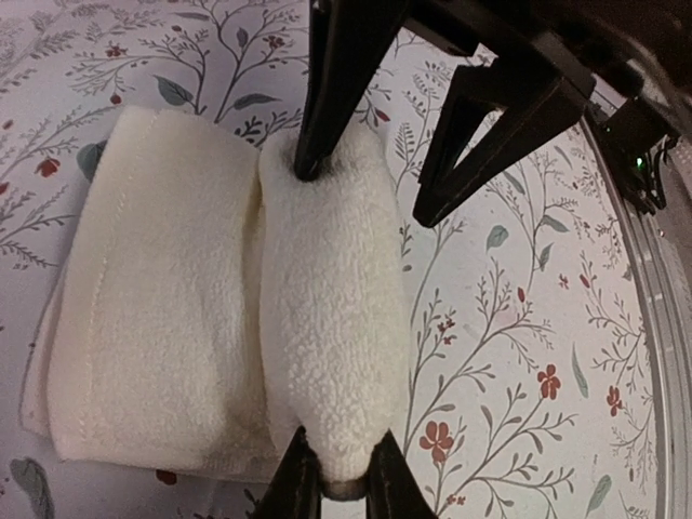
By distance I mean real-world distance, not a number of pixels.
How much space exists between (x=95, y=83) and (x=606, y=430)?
0.339m

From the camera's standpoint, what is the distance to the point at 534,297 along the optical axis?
18.1cm

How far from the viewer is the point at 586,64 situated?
0.322 feet

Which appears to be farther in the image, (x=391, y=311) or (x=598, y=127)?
(x=598, y=127)

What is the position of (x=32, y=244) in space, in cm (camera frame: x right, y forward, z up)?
(-12.0, 10.8, 0.4)

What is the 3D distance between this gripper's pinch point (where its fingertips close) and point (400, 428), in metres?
0.038

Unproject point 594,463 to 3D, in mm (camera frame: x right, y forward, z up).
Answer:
(131, 141, -109)

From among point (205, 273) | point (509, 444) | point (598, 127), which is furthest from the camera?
point (598, 127)

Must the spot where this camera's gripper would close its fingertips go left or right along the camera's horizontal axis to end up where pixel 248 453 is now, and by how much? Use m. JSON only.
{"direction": "left", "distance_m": 0.029}

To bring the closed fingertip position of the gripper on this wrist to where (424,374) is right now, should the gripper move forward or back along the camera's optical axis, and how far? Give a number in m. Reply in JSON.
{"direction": "forward", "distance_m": 0.044}

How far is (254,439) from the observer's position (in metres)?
0.099

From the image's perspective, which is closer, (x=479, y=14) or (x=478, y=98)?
(x=479, y=14)

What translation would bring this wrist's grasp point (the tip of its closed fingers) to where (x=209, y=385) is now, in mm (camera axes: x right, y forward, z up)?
(-39, 4, 14)

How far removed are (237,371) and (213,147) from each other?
8.7 cm

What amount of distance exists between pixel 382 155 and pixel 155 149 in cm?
8.9

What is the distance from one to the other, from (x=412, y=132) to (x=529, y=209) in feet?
0.300

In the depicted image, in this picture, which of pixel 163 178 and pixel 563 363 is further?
pixel 563 363

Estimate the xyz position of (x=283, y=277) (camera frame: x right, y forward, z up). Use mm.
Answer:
(-16, 101, -6)

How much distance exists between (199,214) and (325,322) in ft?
0.207

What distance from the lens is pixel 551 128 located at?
108 millimetres

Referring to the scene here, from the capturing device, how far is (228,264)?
0.117m

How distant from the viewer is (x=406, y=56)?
270 millimetres

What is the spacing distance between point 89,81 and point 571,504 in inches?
12.98

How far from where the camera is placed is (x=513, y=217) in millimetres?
208

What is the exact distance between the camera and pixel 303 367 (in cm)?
8.4

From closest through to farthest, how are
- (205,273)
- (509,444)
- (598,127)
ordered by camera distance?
1. (205,273)
2. (509,444)
3. (598,127)

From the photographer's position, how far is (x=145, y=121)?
0.135m
